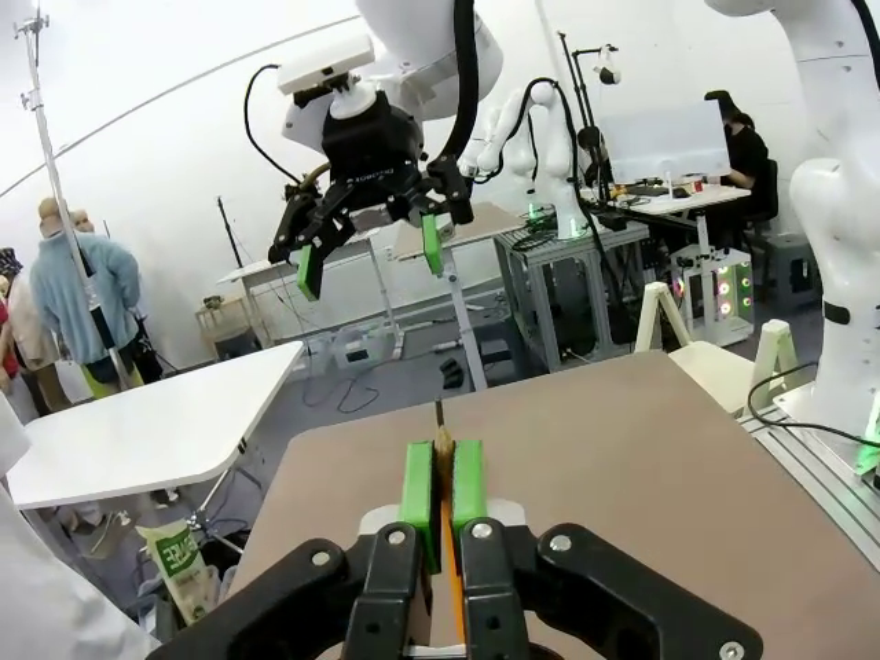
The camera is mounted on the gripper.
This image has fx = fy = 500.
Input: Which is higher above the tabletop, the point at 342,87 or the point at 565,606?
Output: The point at 342,87 is higher.
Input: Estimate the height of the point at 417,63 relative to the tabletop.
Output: It's 44.4 cm up.
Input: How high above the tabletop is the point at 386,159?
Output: It's 35.8 cm up.
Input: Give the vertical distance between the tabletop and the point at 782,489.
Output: Its height is 0.0 cm.
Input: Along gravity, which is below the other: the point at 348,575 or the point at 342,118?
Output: It's the point at 348,575.
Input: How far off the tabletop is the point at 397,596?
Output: It's 27.5 cm up.
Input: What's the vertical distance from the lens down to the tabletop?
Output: The camera is at 35.4 cm.
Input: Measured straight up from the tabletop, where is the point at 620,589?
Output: It's 26.8 cm up.
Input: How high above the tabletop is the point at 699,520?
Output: It's 0.0 cm up.
